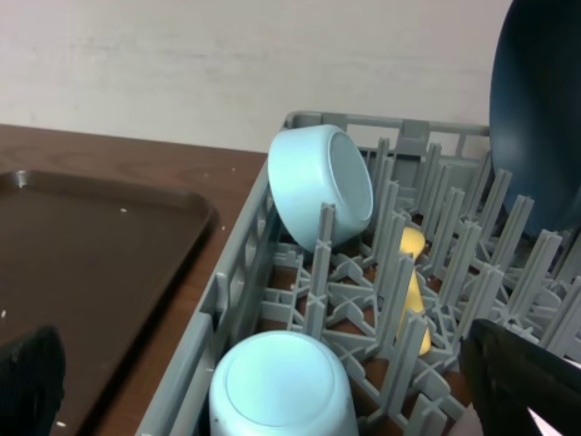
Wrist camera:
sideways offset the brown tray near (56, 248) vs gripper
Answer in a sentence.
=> Lining my fingers up with the brown tray near (56, 248) takes a sideways move of 0.198m left.
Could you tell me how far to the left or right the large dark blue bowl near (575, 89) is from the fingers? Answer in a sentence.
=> In the left-right direction, the large dark blue bowl near (575, 89) is displaced from the claw by 0.260m right.
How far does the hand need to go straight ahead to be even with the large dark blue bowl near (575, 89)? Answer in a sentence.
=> The gripper's remaining advance to be level with the large dark blue bowl near (575, 89) is 0.270m.
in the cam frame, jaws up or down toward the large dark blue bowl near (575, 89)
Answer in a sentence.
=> As shown by the wrist cam, the gripper reaches the large dark blue bowl near (575, 89) in aim by moving up.
